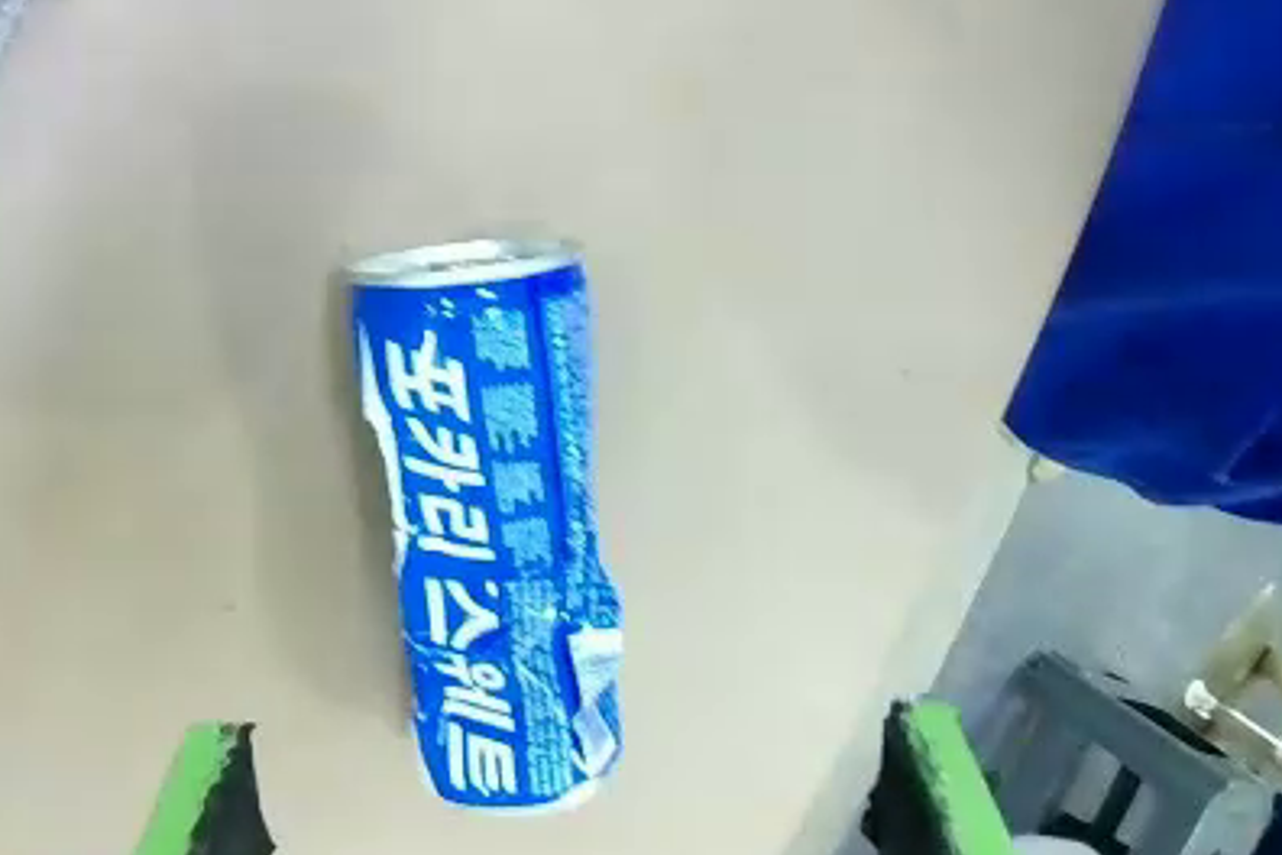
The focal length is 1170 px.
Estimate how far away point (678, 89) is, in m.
0.29
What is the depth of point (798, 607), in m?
0.34
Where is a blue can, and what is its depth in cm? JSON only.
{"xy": [471, 325], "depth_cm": 22.5}
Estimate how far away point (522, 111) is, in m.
0.27
